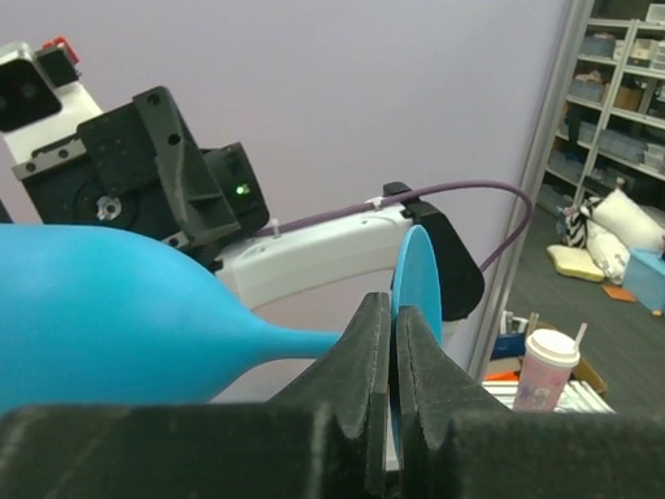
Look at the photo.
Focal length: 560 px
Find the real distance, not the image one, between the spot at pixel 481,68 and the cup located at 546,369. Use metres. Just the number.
0.48

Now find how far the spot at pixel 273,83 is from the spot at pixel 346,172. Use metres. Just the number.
0.16

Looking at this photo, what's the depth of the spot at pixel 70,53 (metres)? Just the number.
0.37

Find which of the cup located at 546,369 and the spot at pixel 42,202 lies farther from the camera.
cup located at 546,369

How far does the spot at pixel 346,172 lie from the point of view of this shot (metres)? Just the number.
0.84

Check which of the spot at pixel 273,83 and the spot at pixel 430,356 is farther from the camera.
spot at pixel 273,83

